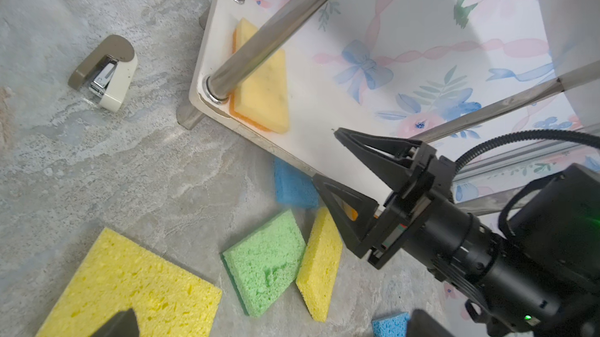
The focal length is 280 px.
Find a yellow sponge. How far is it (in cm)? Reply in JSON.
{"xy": [123, 277], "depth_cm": 21.7}
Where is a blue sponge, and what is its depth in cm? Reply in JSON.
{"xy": [390, 329], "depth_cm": 46.7}
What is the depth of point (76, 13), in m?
0.28
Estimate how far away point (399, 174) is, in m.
0.23
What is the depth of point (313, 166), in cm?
36.3
